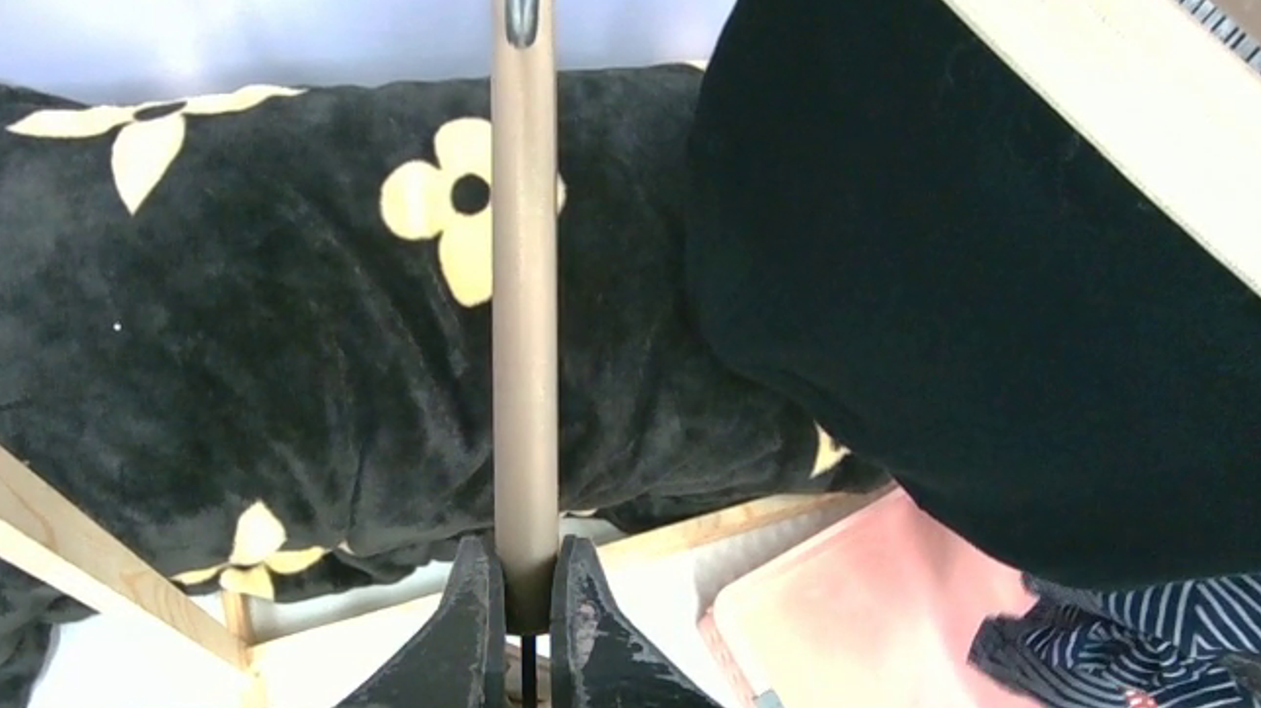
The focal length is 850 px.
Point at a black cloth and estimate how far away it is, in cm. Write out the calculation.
Position in the image: (949, 282)
Opposite edges: (710, 66), (1251, 570)
Span in the image = √((1251 − 710)² + (570 − 66)²) = 739 px
Real span ≈ 26.5 cm
Distance from the camera = focal length × real span / span in the image = 850 × 26.5 / 739 = 30.5 cm
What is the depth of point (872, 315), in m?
0.34
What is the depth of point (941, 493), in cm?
39.2
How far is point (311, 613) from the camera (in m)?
0.56
